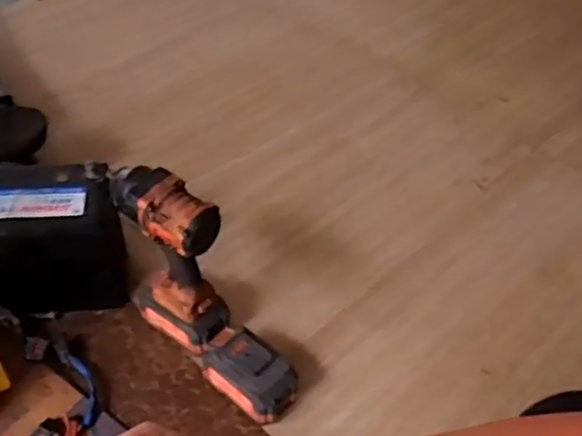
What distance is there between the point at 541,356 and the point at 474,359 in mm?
105

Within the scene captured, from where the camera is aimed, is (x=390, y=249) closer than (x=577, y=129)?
Yes

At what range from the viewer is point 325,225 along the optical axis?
47.82 inches

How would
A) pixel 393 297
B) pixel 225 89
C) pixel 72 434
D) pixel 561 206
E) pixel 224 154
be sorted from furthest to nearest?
pixel 225 89, pixel 224 154, pixel 561 206, pixel 393 297, pixel 72 434

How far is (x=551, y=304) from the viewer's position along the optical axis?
3.619 ft

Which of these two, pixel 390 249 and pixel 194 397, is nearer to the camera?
pixel 194 397

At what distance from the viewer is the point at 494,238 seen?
1176 mm

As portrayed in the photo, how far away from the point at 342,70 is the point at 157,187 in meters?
0.821

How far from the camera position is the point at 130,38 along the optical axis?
159.3 cm

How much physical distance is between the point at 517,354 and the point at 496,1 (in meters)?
1.321

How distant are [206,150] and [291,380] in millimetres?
632

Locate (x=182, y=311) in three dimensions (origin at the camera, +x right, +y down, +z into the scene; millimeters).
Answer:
(-154, 134, 967)

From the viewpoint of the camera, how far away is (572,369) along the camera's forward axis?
1.042 m

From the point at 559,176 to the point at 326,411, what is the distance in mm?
661

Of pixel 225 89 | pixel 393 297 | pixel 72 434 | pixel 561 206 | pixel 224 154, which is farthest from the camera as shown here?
pixel 225 89

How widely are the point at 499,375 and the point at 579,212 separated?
1.208 ft

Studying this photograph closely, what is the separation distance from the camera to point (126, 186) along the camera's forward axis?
849mm

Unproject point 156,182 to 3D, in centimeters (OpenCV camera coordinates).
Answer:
(-17.3, -4.5, 87.4)

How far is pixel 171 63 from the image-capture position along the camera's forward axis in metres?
1.625

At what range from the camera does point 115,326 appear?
1.061 meters

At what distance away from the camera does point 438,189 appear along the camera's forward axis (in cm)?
126.6

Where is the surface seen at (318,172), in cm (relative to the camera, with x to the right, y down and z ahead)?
(5.3, -8.7, 132.1)
